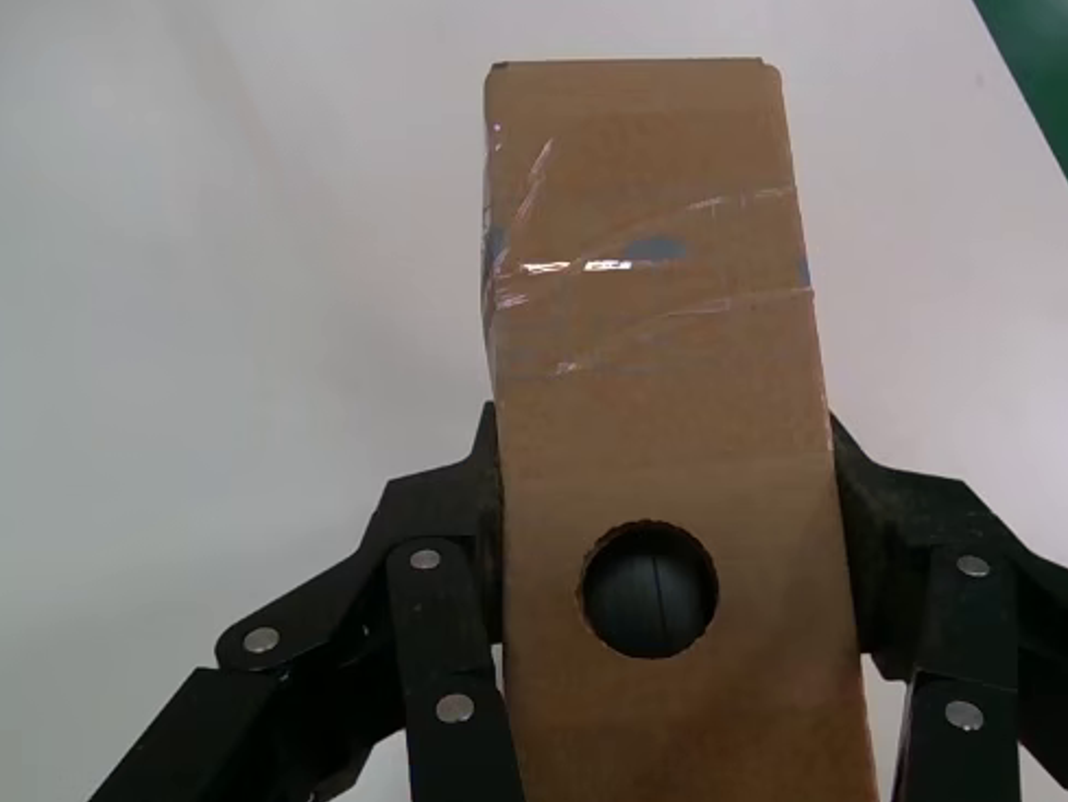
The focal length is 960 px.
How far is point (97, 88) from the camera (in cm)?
38.4
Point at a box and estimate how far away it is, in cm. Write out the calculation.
Pixel: (691, 752)
Edges: (504, 489), (831, 447)
Apparent span = sqrt((831 - 504)^2 + (489 - 447)^2) = 330 px
Actual span: about 4.8 cm
Depth = focal length * actual span / apparent span = 960 * 4.8 / 330 = 14.0 cm
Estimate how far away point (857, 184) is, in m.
0.382
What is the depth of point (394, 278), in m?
0.366
